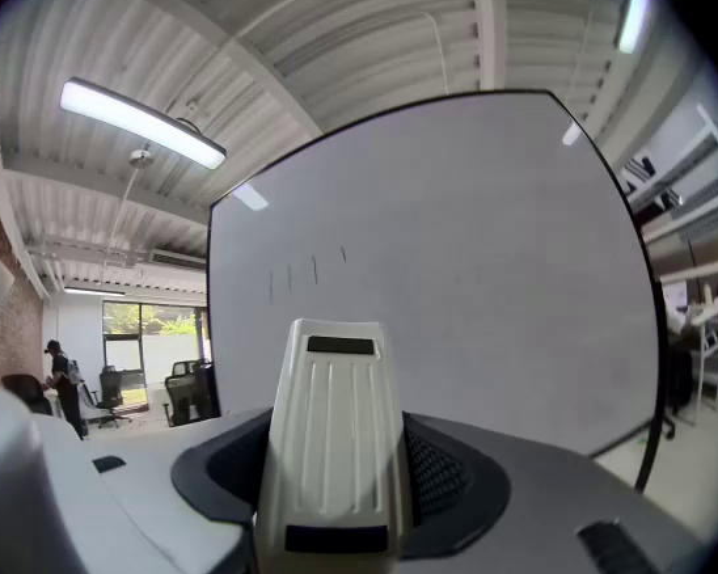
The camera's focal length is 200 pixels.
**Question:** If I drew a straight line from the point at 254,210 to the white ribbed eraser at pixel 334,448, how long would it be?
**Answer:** 61.8 centimetres

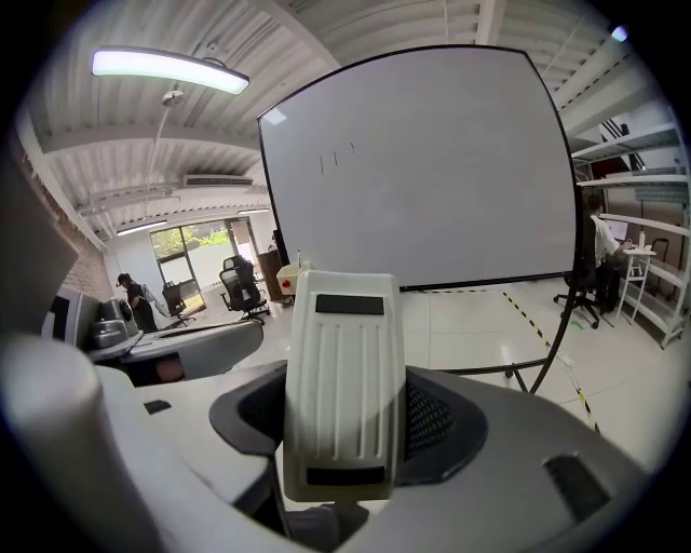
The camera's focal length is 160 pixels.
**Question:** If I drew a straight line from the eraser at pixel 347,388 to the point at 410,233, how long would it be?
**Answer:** 51.3 centimetres

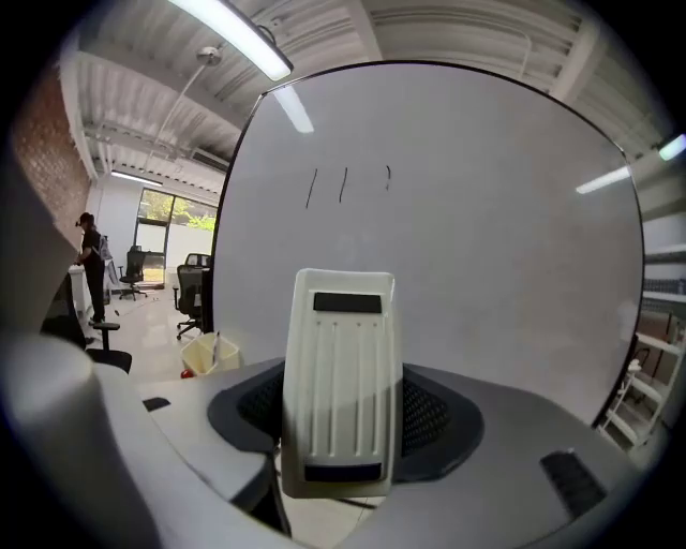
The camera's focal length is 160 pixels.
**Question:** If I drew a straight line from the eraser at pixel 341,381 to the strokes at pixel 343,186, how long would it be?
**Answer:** 25.8 centimetres

